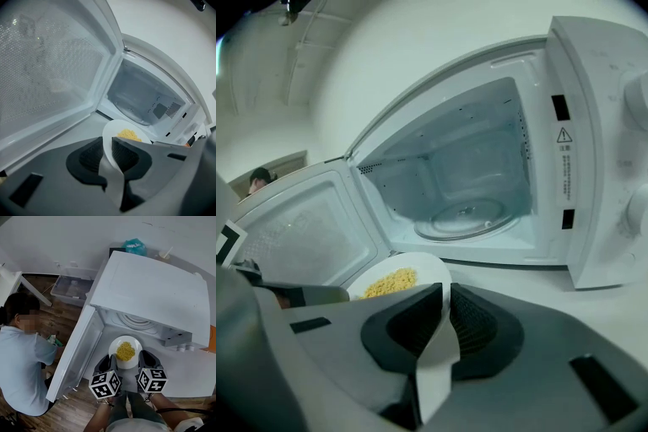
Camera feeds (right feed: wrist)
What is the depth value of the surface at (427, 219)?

Looks like 34.0 cm.

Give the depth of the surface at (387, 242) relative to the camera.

Its depth is about 29.0 cm.

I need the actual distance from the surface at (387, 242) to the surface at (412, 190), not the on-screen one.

About 18.1 cm apart.

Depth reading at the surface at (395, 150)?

It's roughly 26.6 cm from the lens.

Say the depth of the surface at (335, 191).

I'd say 21.8 cm.

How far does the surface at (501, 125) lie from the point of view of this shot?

Close to 24.4 cm.

